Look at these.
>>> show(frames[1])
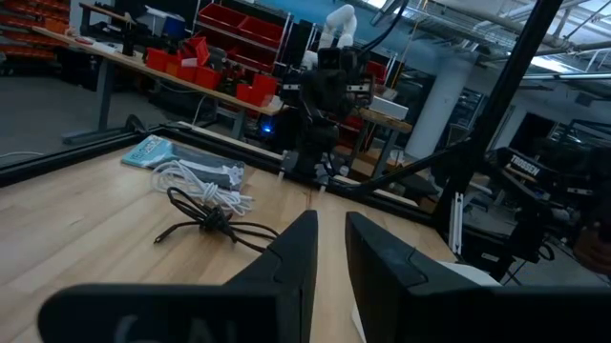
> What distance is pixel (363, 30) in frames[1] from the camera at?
16.8 feet
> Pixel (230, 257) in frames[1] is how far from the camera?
1.3 feet
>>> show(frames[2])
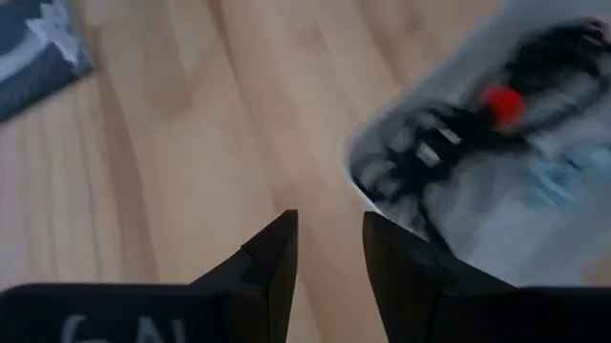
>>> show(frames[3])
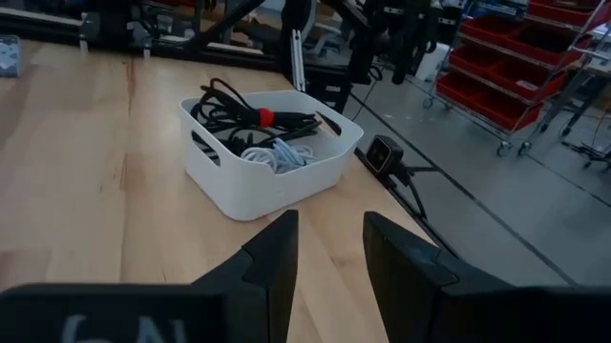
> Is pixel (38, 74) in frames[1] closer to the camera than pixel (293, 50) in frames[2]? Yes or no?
No
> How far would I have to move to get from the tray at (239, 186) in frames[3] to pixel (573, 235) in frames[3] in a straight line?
9.5 feet
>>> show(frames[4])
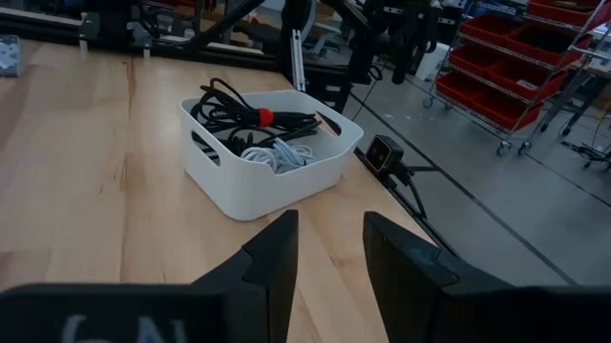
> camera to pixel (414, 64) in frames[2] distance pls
0.9 feet
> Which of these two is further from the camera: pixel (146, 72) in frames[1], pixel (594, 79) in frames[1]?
Pixel (594, 79) in frames[1]
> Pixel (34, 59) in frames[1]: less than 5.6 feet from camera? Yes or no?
No
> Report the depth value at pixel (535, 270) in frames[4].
6.1 feet
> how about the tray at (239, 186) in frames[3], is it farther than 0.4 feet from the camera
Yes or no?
Yes
